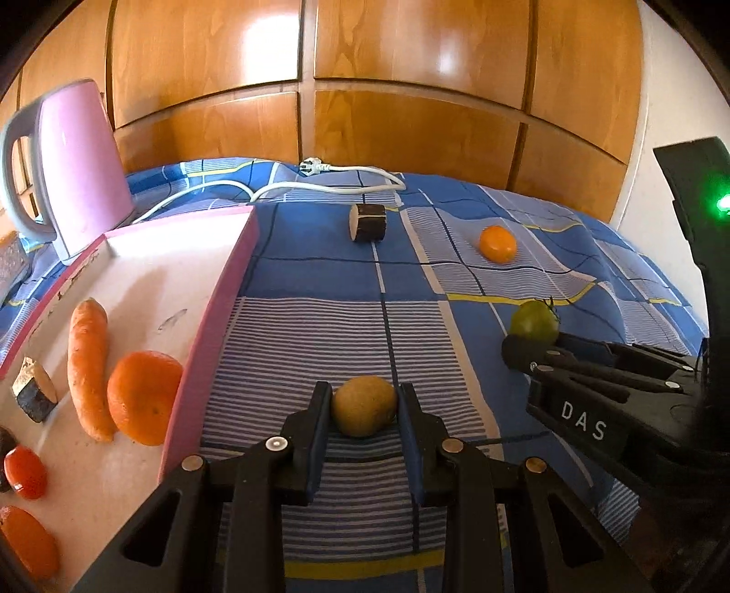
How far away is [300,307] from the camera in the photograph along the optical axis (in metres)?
0.171

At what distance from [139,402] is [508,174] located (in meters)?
0.589

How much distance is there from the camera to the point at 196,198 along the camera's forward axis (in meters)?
0.308

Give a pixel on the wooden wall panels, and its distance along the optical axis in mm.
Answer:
(411, 91), 328 mm

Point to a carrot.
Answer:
(88, 361)

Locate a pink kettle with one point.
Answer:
(80, 169)

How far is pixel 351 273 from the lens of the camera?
7.99 inches

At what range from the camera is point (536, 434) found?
0.111m

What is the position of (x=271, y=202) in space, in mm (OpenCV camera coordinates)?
(-94, -119, 263)

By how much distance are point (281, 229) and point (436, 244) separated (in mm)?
143

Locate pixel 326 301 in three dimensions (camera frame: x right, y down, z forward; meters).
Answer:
(-0.023, -0.010, 0.177)

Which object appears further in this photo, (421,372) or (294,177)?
(294,177)

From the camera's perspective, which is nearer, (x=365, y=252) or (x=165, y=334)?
(x=165, y=334)

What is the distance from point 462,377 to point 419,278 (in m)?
0.091

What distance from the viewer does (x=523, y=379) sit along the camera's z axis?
13.8cm

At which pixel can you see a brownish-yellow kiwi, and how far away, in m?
(364, 406), 0.104 m

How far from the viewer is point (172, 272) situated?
0.607 ft

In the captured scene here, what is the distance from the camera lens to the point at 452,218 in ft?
0.942

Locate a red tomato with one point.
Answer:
(25, 472)

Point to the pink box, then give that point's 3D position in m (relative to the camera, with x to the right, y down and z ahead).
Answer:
(208, 328), at (-0.072, 0.005, 0.117)

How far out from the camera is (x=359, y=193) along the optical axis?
1.002 ft

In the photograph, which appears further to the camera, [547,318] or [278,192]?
[278,192]

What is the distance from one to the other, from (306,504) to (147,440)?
71 millimetres
